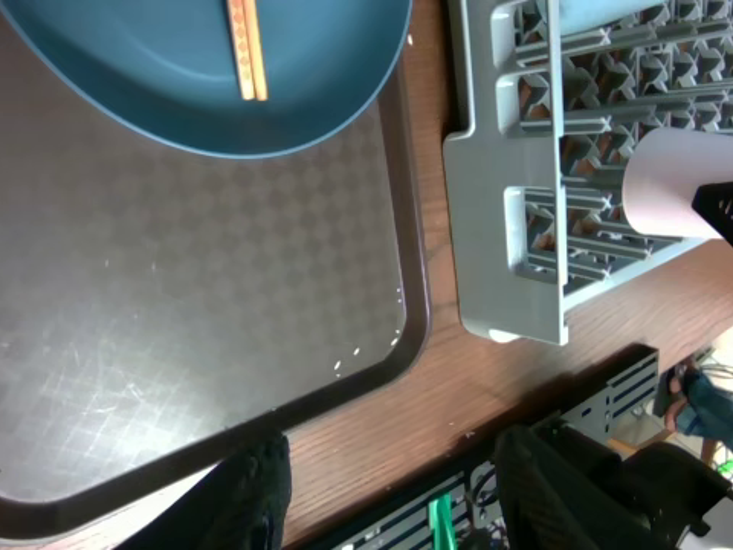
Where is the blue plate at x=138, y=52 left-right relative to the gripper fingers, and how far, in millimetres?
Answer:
Estimate: 127 millimetres left.
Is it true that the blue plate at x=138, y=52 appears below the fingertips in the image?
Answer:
No.
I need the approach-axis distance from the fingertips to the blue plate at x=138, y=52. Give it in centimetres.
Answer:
The blue plate at x=138, y=52 is 20.4 centimetres ahead.
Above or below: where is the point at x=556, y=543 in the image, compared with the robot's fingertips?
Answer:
In the image, the point at x=556, y=543 is below the robot's fingertips.
